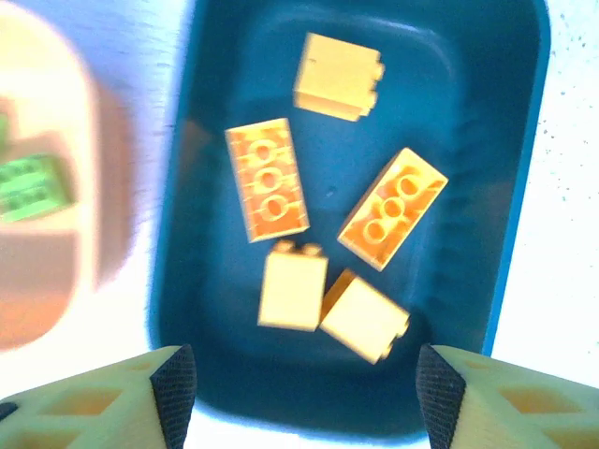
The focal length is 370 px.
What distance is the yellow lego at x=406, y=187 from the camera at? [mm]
210 millimetres
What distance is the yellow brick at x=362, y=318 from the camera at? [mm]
203 millimetres
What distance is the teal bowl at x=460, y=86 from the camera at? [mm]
226 millimetres
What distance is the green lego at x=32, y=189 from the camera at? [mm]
204 millimetres
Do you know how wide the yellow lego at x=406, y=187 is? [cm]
3.3 centimetres
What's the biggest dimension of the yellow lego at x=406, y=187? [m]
0.066 metres
